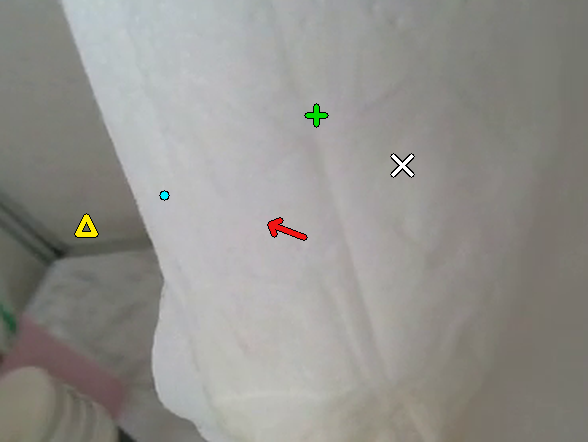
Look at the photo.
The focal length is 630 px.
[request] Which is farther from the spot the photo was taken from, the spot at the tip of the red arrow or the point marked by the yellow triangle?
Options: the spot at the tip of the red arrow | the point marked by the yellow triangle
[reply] the point marked by the yellow triangle
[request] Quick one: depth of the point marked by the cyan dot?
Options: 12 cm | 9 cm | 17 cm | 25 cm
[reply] 9 cm
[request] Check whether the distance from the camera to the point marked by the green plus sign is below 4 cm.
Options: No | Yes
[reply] No
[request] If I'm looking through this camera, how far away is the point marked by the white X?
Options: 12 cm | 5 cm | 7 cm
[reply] 7 cm
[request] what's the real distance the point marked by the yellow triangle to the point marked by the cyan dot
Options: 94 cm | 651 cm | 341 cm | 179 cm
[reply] 94 cm
